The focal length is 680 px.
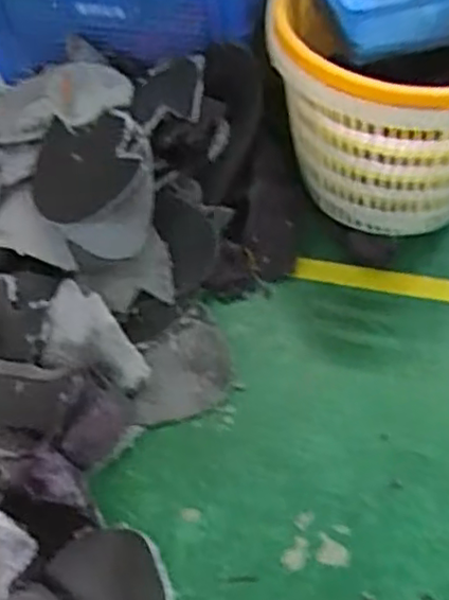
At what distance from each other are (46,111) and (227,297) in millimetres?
470

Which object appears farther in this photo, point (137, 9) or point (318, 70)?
point (137, 9)

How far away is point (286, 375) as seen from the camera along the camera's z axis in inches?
41.91

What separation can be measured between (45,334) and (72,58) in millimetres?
565

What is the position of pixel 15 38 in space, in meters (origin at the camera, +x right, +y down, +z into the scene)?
(-0.438, -0.544, 1.443)

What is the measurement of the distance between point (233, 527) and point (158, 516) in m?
0.110

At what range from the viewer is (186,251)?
1.206 meters

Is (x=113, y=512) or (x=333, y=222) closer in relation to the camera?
(x=113, y=512)

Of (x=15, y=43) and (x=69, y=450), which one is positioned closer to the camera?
(x=69, y=450)

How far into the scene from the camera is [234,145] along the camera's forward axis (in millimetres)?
1155

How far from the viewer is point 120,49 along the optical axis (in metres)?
1.298

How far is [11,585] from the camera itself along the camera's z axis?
2.808 ft

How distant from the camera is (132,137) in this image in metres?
1.103

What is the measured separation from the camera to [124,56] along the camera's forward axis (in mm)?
1298

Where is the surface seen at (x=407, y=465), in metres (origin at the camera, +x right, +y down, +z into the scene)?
(0.264, 0.240, 0.970)

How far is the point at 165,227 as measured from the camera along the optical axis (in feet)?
3.917

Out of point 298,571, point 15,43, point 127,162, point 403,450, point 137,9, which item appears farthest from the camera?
point 15,43

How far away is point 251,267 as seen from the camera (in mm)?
1210

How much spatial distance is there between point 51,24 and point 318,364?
0.842 m

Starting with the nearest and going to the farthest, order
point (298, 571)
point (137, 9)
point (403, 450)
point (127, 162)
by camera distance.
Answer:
point (298, 571)
point (403, 450)
point (127, 162)
point (137, 9)

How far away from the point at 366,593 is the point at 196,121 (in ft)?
2.454

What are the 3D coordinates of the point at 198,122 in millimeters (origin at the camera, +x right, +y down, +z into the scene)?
(-42, -285, 1109)

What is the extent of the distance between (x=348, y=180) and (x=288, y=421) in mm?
402
